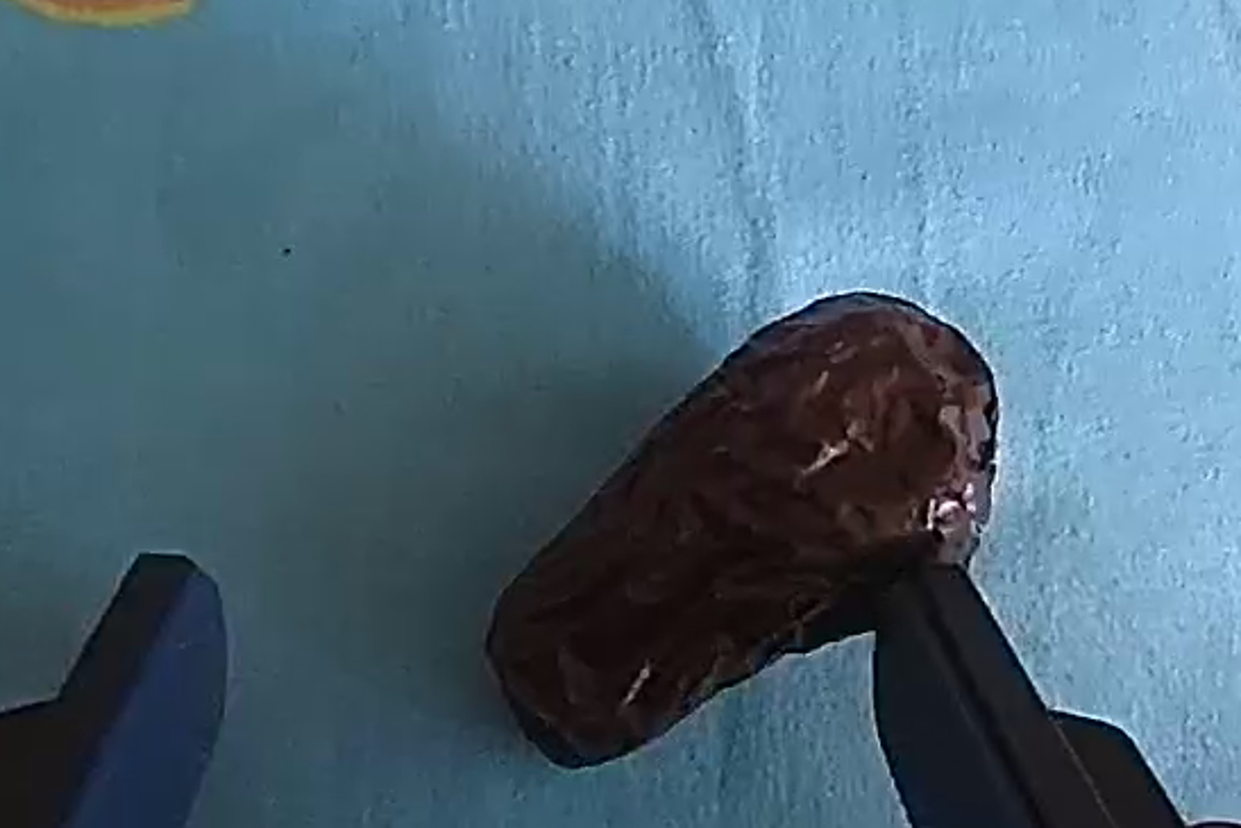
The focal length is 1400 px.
Input: Suppose the planner flips the frame vertically. Which side, right or left, holds the dark brown wrinkled date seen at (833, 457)?
Output: Right.
Input: Does the dark brown wrinkled date come after or before the image centre in a left-to-right scan?
Output: After.
